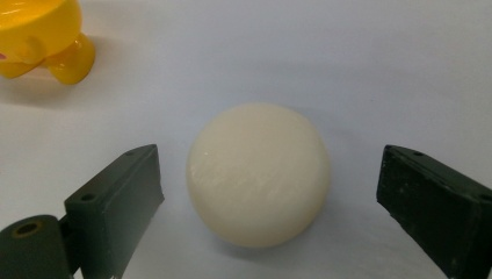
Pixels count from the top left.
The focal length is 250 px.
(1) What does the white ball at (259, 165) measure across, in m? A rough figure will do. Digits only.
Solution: 0.06
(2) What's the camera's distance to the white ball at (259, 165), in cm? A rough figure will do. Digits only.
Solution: 11
